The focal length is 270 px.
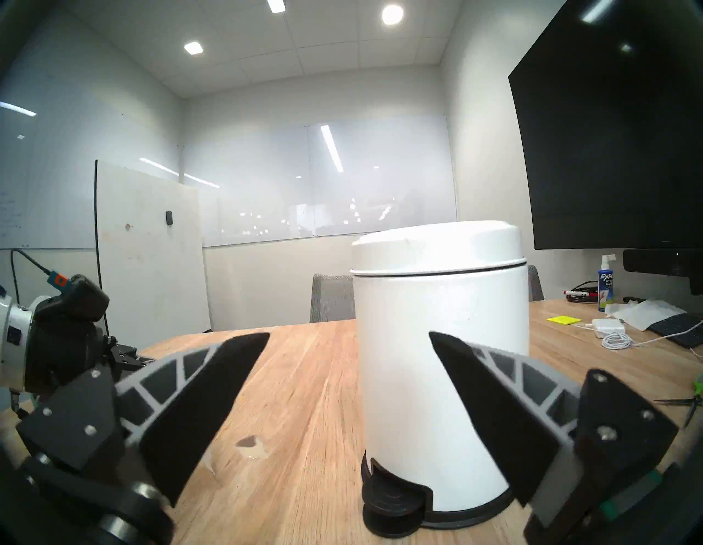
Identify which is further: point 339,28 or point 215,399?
point 339,28

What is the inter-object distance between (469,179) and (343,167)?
4.129ft

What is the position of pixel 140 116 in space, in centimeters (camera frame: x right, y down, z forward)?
(-201.6, -144.9, 221.2)

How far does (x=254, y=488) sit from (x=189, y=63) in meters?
3.402

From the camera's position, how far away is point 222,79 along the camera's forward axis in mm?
2653

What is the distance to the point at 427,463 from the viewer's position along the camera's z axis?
19.9 centimetres

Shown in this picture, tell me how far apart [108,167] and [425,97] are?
299.0 centimetres

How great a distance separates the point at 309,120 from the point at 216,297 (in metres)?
2.214

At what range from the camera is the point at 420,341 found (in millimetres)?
195

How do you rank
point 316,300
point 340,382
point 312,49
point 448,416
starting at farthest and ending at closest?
point 312,49, point 316,300, point 340,382, point 448,416

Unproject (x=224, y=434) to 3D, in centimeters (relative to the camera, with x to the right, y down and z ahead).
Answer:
(-18.5, 25.4, 36.5)

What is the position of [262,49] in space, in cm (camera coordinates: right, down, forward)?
(-82.8, -209.4, 230.2)

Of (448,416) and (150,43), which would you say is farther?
(150,43)

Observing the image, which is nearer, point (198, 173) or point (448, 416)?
point (448, 416)

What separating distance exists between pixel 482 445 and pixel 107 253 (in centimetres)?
226.8

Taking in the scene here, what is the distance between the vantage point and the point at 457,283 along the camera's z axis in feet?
0.611

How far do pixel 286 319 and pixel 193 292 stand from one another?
97.5cm

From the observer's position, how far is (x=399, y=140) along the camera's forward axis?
275.1 cm

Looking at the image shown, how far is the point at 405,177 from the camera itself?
2752mm

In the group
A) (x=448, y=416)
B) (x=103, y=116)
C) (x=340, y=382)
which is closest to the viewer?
(x=448, y=416)

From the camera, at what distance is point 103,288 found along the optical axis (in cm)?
154.8

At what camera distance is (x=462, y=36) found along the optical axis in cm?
195.1

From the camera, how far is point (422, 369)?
0.644ft
